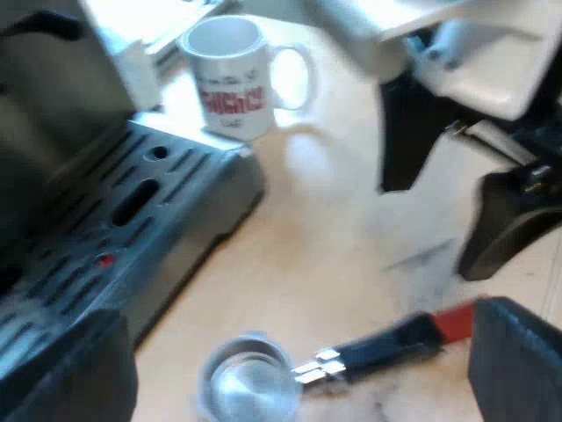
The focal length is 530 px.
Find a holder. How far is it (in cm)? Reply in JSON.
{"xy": [250, 387], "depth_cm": 33.9}
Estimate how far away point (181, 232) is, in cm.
38.9
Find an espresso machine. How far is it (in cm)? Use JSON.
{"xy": [53, 105], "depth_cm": 41.2}
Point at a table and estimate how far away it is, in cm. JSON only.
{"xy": [334, 247], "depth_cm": 44.0}
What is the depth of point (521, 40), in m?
0.202
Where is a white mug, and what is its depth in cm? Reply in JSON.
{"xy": [233, 79], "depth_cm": 48.9}
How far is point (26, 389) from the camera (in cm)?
8.2
